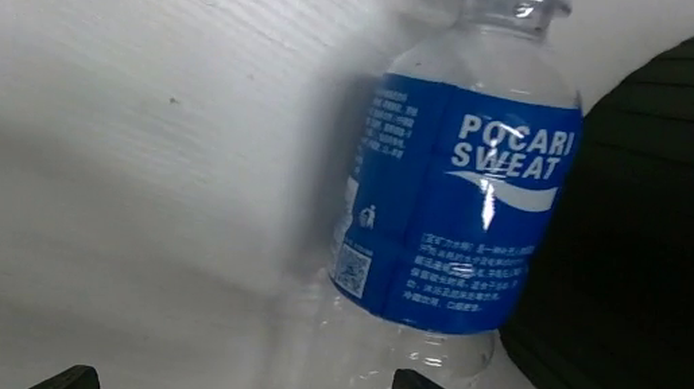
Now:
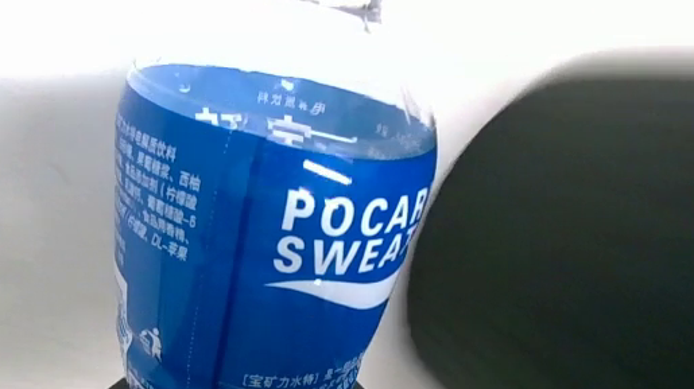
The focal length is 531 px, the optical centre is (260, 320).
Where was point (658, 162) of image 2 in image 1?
out of view
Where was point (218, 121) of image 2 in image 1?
moved
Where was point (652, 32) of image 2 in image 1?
out of view
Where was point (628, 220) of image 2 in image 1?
out of view
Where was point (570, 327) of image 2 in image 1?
out of view
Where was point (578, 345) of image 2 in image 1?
out of view
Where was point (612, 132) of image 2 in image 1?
out of view
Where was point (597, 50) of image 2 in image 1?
out of view
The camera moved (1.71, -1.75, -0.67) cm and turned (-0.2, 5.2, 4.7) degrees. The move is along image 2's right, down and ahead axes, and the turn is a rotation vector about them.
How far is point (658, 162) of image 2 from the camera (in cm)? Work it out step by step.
In image 1: out of view, so can't triangulate
Estimated depth ~ 16.6 cm
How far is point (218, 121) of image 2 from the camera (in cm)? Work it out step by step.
In image 1: it moved, so can't triangulate
Estimated depth ~ 6.7 cm
